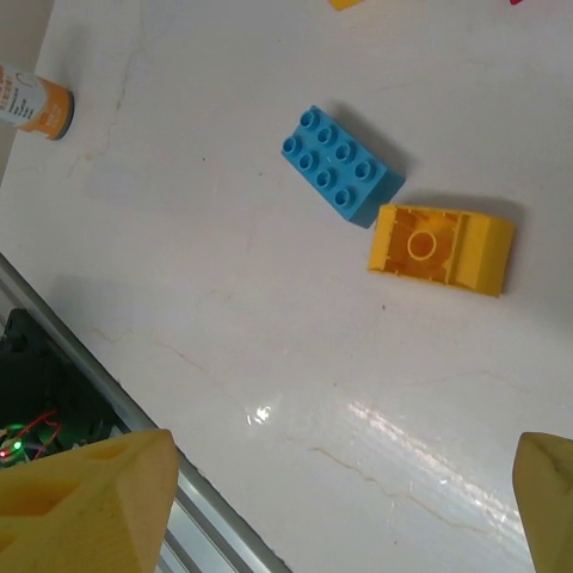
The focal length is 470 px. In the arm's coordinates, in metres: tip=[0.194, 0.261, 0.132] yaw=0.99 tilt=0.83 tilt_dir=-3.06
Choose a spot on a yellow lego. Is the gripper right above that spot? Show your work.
Yellow lego: at (442, 248)
Spot straight below the gripper: (507, 405)
Gap right in the image ≈ -0.018 m
Gap up in the image ≈ 0.064 m
Image right, in the arm's axes = (cos(yaw), sin(yaw)) = (cos(0.99), sin(0.99)) = (0.549, 0.836)
Image up, in the arm's axes = (-sin(yaw), cos(yaw)) = (-0.836, 0.549)
Move = gap right × image right + gap up × image up = -0.018 × (0.549, 0.836) + 0.064 × (-0.836, 0.549) = (-0.063, 0.020) m
Goal = tip + move = (0.194, 0.261) + (-0.063, 0.020) = (0.131, 0.281) m
Distance to move = √((-0.063)² + 0.020²) = 0.066 m
Lined up (within 0.02 m)? 0.066 ≥ 0.02, so no
